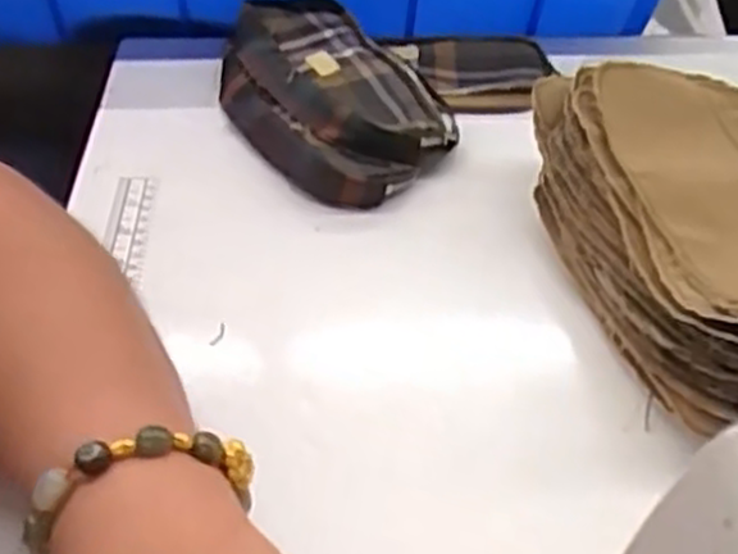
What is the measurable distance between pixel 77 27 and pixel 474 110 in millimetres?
282

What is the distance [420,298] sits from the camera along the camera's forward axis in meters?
0.47

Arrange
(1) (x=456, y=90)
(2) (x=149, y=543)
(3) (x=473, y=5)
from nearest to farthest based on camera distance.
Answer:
(2) (x=149, y=543)
(1) (x=456, y=90)
(3) (x=473, y=5)

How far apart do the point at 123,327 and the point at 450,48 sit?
34.9 centimetres

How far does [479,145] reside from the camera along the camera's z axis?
21.88 inches

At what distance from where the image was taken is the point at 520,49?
618 mm

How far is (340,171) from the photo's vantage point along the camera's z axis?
49.9 centimetres

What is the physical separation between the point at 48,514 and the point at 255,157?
0.30m

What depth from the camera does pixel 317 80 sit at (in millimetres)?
564

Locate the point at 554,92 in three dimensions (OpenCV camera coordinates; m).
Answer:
(0.097, -0.096, 0.504)

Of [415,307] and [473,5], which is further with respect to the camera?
[473,5]

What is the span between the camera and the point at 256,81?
1.864 ft

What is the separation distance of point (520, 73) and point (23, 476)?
1.306 feet

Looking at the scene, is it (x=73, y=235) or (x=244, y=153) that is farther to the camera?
(x=244, y=153)

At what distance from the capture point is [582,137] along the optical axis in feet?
1.56

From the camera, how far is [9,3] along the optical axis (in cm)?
62.8

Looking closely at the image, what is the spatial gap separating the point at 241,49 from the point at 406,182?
150 mm

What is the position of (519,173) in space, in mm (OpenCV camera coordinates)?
(83, -57, 535)

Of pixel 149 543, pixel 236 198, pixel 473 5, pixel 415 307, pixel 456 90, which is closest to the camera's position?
pixel 149 543

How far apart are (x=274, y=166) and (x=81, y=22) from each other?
0.22 m

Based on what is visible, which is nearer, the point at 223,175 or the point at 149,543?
the point at 149,543

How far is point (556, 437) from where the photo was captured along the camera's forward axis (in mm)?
447

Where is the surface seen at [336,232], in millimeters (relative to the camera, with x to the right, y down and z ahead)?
(-17, -23, 495)
